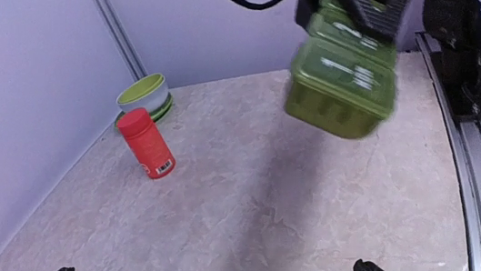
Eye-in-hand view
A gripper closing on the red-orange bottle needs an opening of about 51 mm.
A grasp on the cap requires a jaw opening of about 49 mm.
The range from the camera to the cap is 462 mm.
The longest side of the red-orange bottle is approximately 114 mm.
